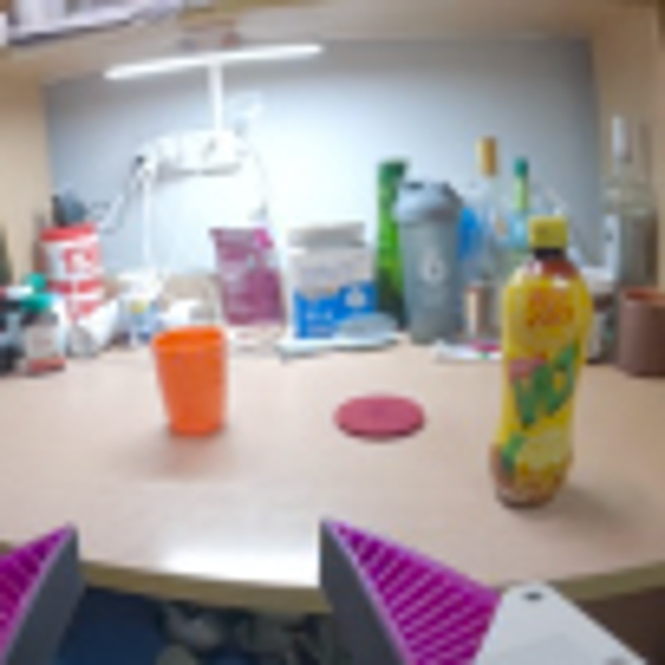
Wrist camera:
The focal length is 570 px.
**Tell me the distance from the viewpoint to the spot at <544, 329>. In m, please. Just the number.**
0.377

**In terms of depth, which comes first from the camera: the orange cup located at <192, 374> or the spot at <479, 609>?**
spot at <479, 609>

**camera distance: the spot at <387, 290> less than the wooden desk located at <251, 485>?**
no

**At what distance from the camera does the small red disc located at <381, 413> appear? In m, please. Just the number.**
0.580

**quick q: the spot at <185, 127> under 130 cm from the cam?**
yes

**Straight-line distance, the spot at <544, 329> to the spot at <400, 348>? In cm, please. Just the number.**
42.2

